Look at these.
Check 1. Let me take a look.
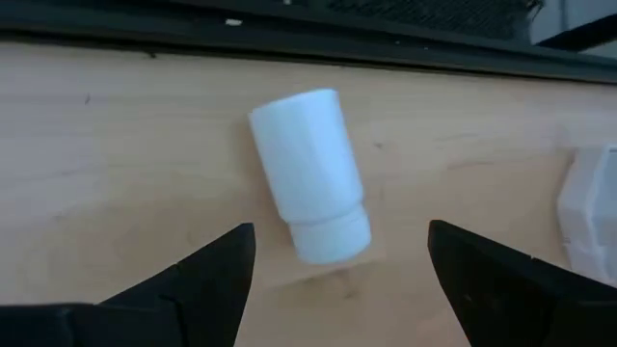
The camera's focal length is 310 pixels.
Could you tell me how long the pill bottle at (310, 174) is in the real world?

74 mm

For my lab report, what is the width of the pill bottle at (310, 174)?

40 mm

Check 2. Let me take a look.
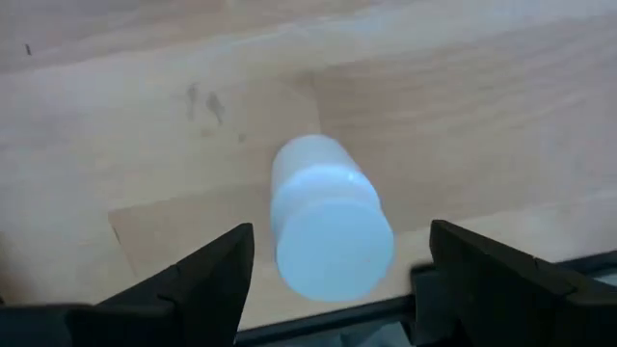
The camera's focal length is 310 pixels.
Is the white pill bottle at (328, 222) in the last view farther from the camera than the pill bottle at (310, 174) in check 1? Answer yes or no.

no

